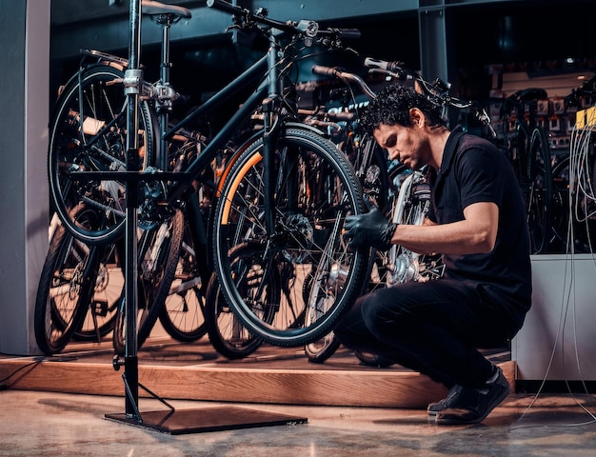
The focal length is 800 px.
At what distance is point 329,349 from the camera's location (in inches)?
146

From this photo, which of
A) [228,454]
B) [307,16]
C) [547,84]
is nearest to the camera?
[228,454]

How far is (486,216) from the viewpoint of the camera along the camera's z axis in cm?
257

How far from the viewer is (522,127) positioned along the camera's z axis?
5.41m

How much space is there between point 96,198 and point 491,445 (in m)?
2.53

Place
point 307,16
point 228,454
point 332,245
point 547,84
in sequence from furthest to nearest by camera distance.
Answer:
point 547,84 → point 307,16 → point 332,245 → point 228,454

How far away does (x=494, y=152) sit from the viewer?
2742mm

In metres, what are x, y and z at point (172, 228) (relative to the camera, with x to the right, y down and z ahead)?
(-0.62, 0.00, 3.95)

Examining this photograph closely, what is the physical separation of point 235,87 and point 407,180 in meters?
1.14

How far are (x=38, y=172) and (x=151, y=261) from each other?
0.79 meters

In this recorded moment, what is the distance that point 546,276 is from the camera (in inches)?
136

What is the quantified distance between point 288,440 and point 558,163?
148 inches

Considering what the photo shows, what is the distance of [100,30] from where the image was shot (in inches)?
199

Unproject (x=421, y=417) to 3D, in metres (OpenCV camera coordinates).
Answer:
(0.46, 0.71, 3.02)

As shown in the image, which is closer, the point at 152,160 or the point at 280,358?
the point at 152,160

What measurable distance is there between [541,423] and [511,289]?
20.2 inches

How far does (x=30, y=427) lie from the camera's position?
9.69 ft

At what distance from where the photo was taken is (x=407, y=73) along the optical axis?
3.56m

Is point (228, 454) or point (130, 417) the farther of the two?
point (130, 417)

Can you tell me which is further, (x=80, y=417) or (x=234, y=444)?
(x=80, y=417)

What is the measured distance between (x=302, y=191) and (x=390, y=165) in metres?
2.04

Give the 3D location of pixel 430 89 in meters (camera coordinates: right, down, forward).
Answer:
(0.60, -0.63, 3.61)

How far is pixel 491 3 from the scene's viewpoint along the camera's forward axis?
4.01 metres
